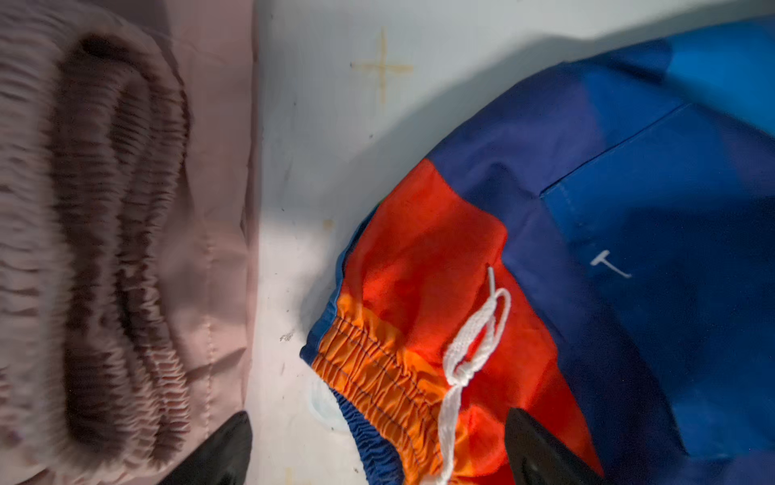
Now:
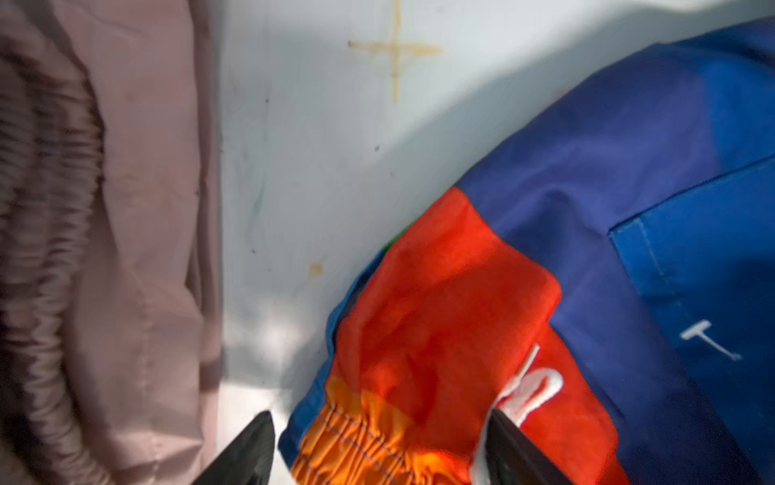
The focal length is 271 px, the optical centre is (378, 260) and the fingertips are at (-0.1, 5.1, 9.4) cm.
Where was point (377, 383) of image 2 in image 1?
[374, 305]
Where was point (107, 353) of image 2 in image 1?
[183, 276]
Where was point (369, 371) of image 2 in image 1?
[369, 294]
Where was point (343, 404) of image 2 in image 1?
[350, 315]
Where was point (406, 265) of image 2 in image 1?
[393, 214]
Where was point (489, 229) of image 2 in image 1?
[451, 190]
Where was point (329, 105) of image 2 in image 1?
[337, 106]
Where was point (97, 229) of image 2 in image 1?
[180, 188]
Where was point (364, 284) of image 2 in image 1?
[364, 229]
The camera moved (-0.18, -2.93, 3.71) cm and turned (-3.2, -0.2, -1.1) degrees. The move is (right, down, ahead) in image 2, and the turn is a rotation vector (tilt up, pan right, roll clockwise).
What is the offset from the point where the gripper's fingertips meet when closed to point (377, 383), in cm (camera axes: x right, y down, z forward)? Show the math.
Same point in image 1: (374, 305)
Lens distortion: small
Corrected for the turn = (374, 305) rotated by (3.2, 0.2, 1.1) degrees = (374, 289)
Shift in y = 289 - 383 = -94 px
Pixels from centre = 289 - 260 = 29 px
Depth = (focal length * move down - pixels from centre * move ahead) / shift = (271 * (-2.93) - 29 * 3.71) / (-94) = (-794.03 - 107.59) / (-94) = -901.62 / (-94) = 9.6 cm
Right of the camera: about 0.0 cm
Down from the camera: about 4.0 cm
Offset = (right, down, depth) - fingertips = (0.0, 4.0, 9.6) - (-0.1, 5.1, 9.4) = (0.1, -1.1, 0.2) cm
Between the fingers? maybe
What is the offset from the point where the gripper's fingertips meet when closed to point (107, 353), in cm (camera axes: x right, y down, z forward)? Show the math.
Same point in image 1: (183, 276)
Lens distortion: small
Corrected for the turn = (183, 276) rotated by (3.2, 0.2, 1.1) degrees = (185, 257)
Shift in y = 257 - 353 = -96 px
Pixels from centre = 257 - 260 = -3 px
Depth = (focal length * move down - pixels from centre * move ahead) / shift = (271 * (-2.93) - (-3) * 3.71) / (-96) = (-794.03 - (-11.13)) / (-96) = -782.9 / (-96) = 8.2 cm
Right of the camera: about -8.2 cm
Down from the camera: about 2.6 cm
Offset = (right, down, depth) - fingertips = (-8.2, 2.6, 8.2) - (-0.1, 5.1, 9.4) = (-8.1, -2.5, -1.2) cm
Between the fingers? no
